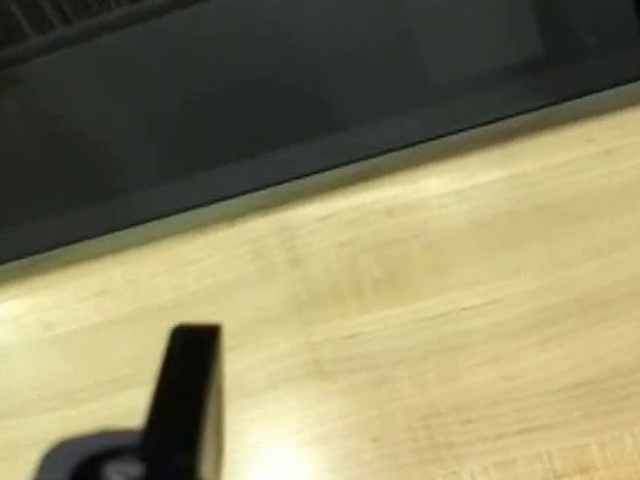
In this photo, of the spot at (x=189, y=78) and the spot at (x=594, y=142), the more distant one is the spot at (x=189, y=78).
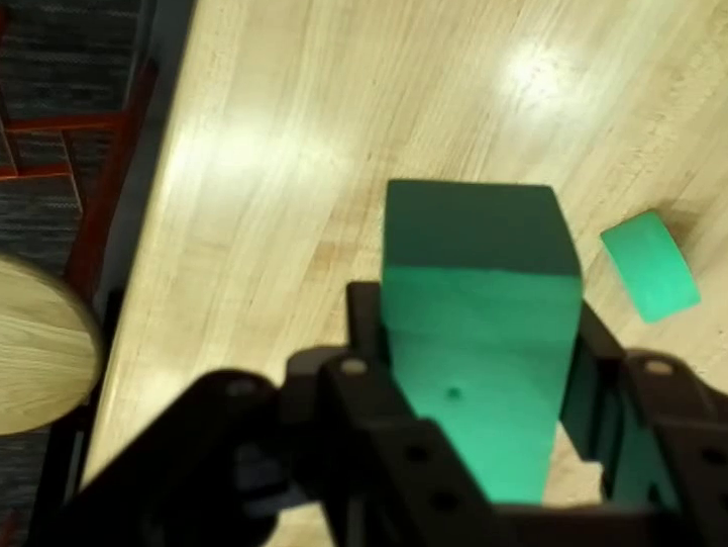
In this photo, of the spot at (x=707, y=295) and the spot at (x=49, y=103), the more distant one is the spot at (x=49, y=103).
